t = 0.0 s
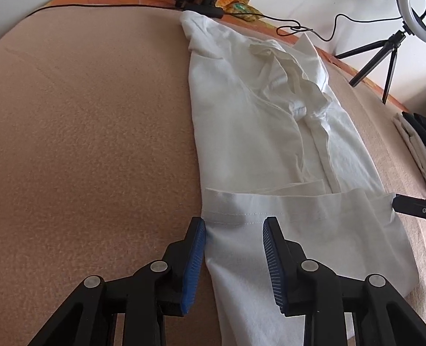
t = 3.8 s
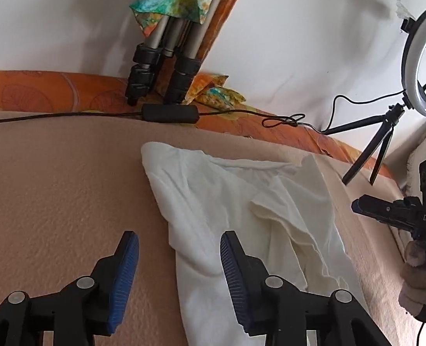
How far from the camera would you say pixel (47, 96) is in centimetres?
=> The depth is 22.5 cm.
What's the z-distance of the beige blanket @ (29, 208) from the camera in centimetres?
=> The camera is 14.0 cm from the beige blanket @ (29, 208).
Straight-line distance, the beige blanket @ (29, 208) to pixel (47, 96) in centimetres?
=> It comes to 15.9 cm.
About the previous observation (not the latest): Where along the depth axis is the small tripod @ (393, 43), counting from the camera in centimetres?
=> The depth is 32.7 cm.
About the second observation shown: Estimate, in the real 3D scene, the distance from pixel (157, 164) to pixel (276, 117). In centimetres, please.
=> Best guess: 30.6 cm.
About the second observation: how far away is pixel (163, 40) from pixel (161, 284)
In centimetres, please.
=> Around 24.2 cm, point to point.
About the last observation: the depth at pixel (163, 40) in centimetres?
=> 23.1 cm, roughly.
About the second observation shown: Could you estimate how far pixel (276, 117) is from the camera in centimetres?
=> Somewhere near 43.2 cm.
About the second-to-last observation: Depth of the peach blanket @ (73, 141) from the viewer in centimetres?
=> It's roughly 14.1 cm from the lens.
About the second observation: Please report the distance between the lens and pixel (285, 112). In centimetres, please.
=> Depth: 44.7 cm.
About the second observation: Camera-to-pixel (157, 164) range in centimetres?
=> Pixel (157, 164) sits about 19.5 cm away.
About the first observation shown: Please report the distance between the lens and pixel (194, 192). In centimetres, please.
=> The depth is 15.2 cm.
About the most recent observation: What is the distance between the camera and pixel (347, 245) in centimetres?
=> Somewhere near 28.6 cm.
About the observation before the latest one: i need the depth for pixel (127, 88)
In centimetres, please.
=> Roughly 18.1 cm from the viewpoint.
